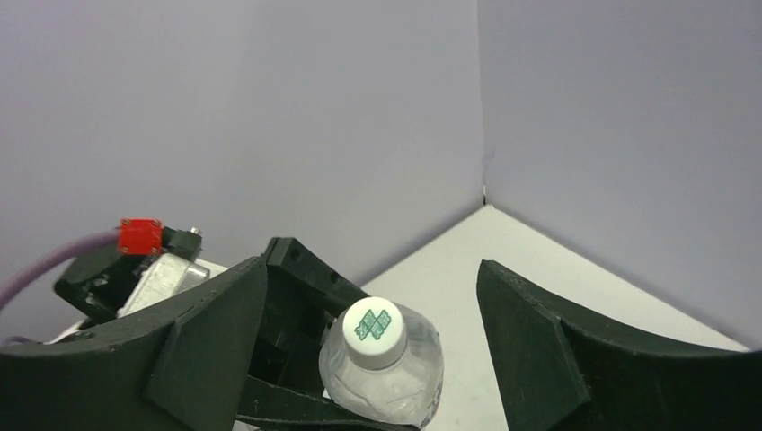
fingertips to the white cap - 0.05 meters
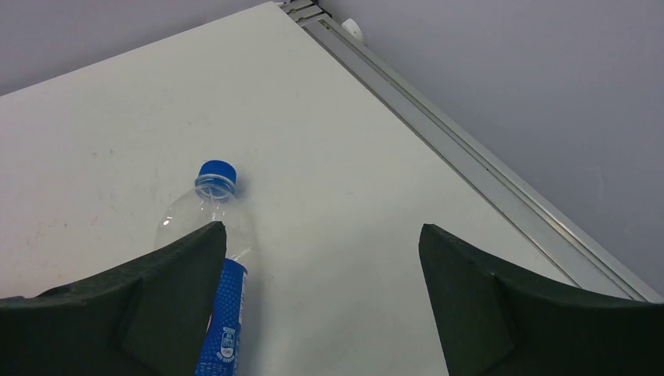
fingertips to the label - 0.10 meters
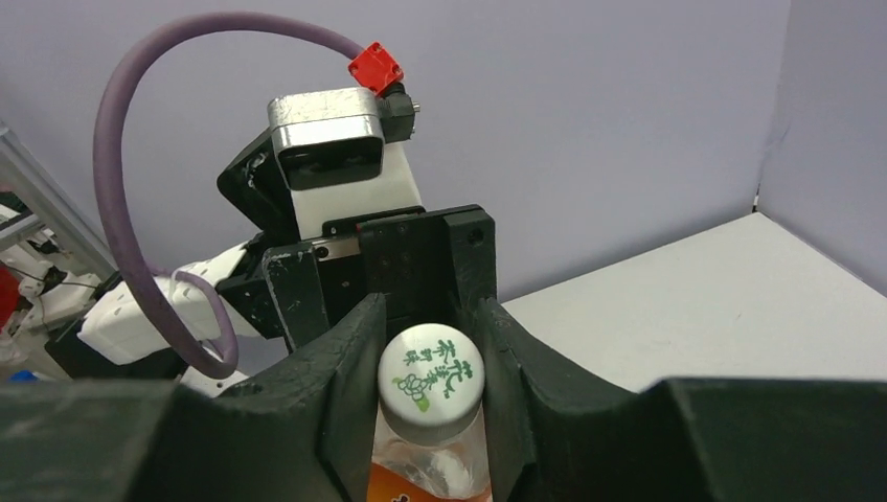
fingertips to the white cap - 0.03 meters
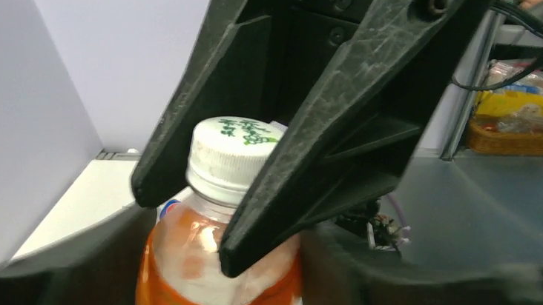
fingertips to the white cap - 0.07 meters
